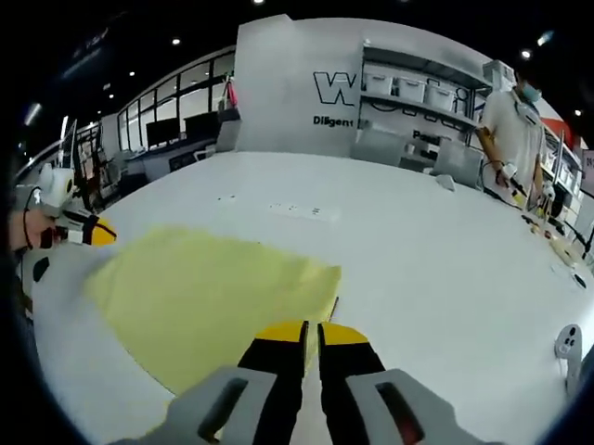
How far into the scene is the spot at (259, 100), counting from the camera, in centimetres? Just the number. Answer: 216.6
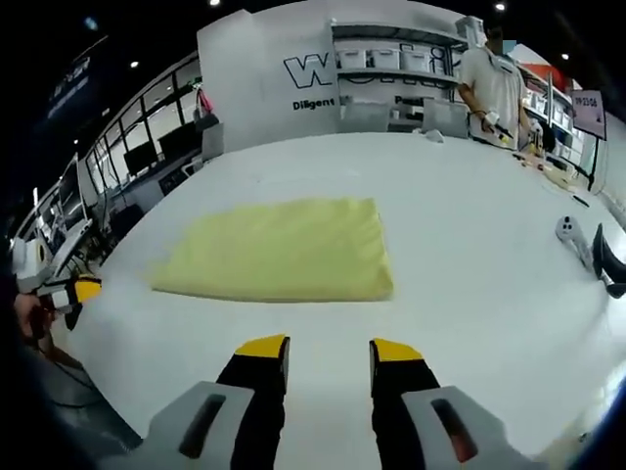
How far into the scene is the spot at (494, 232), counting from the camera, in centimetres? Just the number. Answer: 25.8
